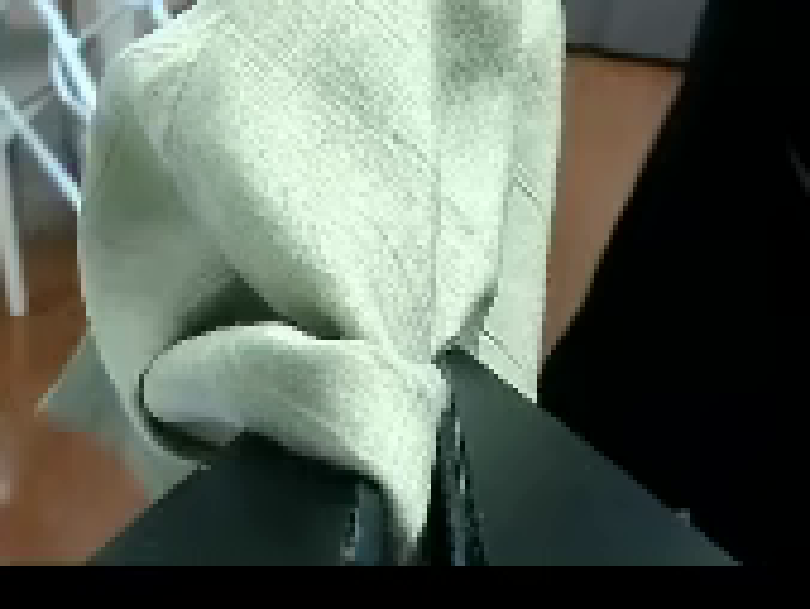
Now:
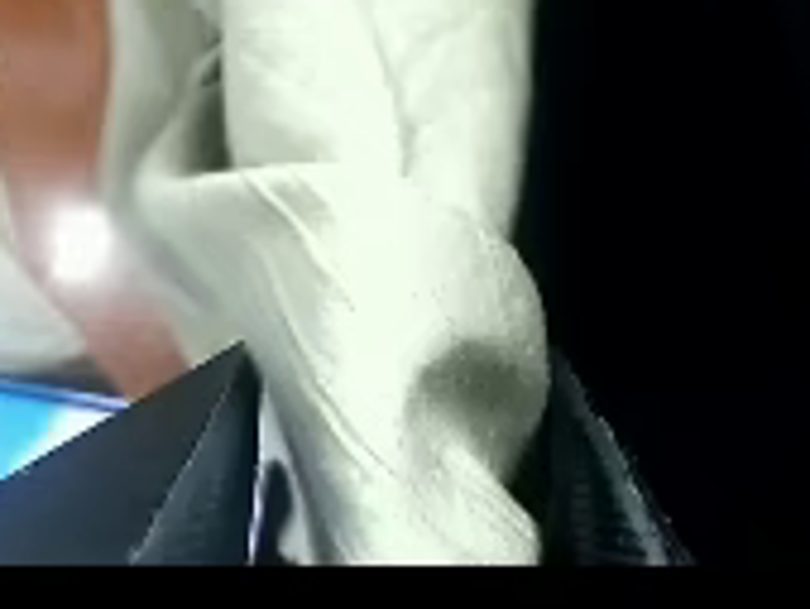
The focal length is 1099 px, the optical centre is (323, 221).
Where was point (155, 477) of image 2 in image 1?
on the gripper
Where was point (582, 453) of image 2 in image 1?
on the gripper
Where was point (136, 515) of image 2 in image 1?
on the gripper
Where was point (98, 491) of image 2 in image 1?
on the gripper
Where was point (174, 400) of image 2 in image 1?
on the gripper
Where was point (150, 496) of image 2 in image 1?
on the gripper
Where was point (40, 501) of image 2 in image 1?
on the gripper
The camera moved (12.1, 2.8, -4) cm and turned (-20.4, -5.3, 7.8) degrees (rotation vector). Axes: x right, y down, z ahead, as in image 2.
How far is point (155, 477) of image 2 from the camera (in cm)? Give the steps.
In image 1: it moves with the camera, so can't triangulate
Depth ~ 12.0 cm
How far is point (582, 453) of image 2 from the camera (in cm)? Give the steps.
In image 1: it moves with the camera, so can't triangulate
Depth ~ 15.3 cm
